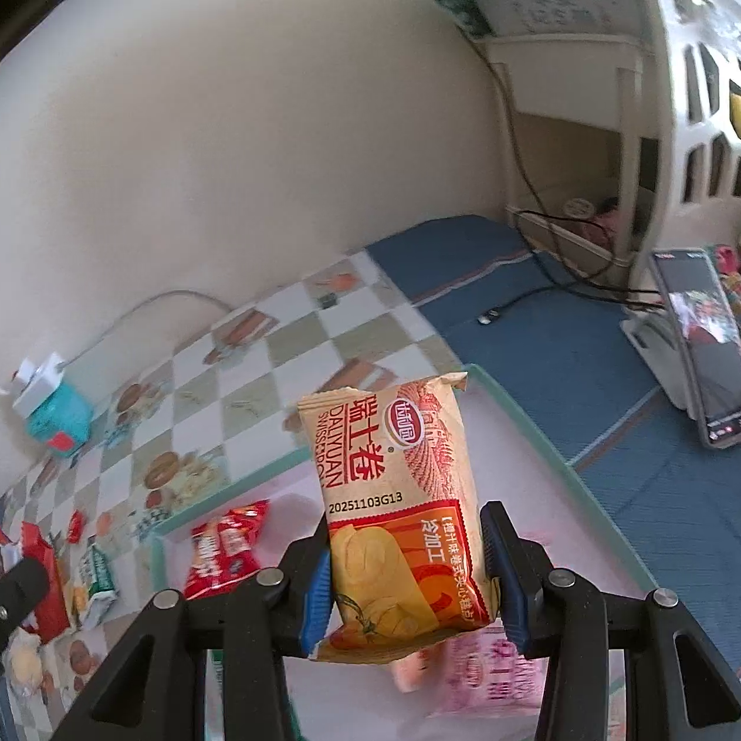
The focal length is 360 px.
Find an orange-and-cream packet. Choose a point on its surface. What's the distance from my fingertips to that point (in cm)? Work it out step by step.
Where the fingertips would meet: at (413, 513), depth ≈ 12.9 cm
Orange-and-cream packet: at (412, 584), depth ≈ 8.5 cm
Ahead = object depth − fingertip depth = 8.5 − 12.9 = -4.4 cm
Right of the fingertips ≈ -0.1 cm
Down from the fingertips ≈ 0.7 cm
Distance = √(ahead² + right² + down²) = √((-4.4)² + (-0.1)² + 0.7²) = 4.5 cm
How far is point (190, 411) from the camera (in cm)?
34.0
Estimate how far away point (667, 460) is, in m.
0.220
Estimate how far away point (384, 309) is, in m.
0.367
